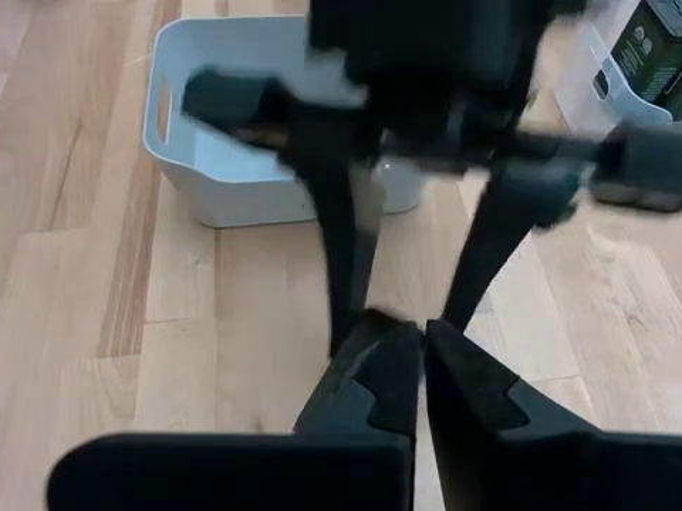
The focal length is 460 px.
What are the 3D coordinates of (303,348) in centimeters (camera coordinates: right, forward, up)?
(-2.4, 29.9, -6.0)

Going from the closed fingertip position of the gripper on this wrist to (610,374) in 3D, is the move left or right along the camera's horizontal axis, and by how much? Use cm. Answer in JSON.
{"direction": "right", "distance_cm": 15.9}

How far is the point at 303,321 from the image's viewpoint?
30.9 cm

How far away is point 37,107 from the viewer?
0.406 meters

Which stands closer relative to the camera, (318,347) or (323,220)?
(323,220)

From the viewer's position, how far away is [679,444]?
1.30 inches

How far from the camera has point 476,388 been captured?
0.225ft

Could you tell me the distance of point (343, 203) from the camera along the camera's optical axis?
16.0cm

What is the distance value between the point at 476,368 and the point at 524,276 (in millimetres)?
275

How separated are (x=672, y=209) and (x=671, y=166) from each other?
0.015 meters

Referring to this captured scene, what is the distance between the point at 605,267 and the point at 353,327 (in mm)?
251

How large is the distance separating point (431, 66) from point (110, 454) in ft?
0.332

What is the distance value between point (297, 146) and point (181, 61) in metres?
0.245

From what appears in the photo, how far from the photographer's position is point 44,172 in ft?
1.217

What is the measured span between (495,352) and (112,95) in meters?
0.381

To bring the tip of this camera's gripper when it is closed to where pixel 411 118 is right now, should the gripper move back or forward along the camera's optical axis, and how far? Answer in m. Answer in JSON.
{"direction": "forward", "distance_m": 0.041}

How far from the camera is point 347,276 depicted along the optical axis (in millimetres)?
167

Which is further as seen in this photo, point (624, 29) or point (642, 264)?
point (624, 29)

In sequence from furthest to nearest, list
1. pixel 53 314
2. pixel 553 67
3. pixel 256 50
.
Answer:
pixel 553 67
pixel 256 50
pixel 53 314

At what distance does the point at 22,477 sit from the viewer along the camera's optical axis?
26.2cm

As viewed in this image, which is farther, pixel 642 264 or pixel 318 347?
pixel 642 264

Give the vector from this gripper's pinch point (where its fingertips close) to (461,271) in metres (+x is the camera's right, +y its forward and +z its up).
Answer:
(0.022, 0.045, 0.013)

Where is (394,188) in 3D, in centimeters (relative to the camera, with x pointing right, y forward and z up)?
(3.8, 31.9, 4.7)

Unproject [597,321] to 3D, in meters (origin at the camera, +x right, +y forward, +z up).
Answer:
(0.180, 0.308, -0.046)

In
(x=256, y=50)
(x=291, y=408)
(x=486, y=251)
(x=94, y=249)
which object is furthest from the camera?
(x=256, y=50)

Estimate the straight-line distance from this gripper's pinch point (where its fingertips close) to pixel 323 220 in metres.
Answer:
0.071

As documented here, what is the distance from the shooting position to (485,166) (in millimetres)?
156
